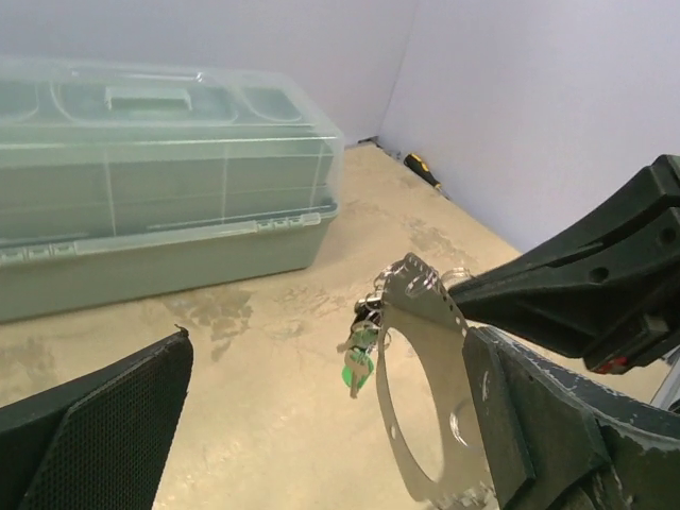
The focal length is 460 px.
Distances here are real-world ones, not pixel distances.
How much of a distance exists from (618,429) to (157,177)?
0.458 meters

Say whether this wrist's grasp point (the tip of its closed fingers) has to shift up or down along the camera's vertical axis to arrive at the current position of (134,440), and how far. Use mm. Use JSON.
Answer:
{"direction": "down", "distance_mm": 17}

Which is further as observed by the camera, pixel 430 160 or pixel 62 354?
pixel 430 160

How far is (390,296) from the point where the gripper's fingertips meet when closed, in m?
0.134

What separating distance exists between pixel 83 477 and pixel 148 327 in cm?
47.5

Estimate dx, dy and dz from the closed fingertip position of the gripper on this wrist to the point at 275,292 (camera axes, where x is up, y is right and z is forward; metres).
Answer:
(-0.025, -0.084, 0.466)

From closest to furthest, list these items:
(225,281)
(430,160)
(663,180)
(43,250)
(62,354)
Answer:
(663,180), (43,250), (62,354), (225,281), (430,160)

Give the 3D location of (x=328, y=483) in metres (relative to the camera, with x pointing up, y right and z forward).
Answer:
(-0.222, -0.011, 0.439)

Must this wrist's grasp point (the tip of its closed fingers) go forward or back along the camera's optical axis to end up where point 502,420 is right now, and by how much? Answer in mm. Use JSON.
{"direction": "back", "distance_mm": 36}

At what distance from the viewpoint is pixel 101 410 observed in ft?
0.304

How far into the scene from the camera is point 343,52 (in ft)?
2.824

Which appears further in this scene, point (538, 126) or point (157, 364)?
point (538, 126)

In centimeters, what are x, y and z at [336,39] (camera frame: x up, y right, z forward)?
(39.0, -0.6, 83.0)

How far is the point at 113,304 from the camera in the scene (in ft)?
1.774

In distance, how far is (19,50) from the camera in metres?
0.547

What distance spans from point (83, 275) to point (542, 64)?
75.4 cm

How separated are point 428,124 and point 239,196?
0.594 meters

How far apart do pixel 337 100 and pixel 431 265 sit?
1.342 feet

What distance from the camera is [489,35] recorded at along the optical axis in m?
0.815

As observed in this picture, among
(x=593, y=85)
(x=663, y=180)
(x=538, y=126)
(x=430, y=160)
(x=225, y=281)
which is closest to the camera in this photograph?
(x=663, y=180)

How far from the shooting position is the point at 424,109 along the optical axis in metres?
0.971

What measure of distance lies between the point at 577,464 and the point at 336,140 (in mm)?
489

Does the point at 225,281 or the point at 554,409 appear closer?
the point at 554,409

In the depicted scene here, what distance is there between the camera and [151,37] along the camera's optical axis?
2.062 feet

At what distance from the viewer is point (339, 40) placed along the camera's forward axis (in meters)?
0.837

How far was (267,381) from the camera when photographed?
0.509 metres

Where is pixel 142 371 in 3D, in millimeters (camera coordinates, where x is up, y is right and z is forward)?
(-28, -47, 110)
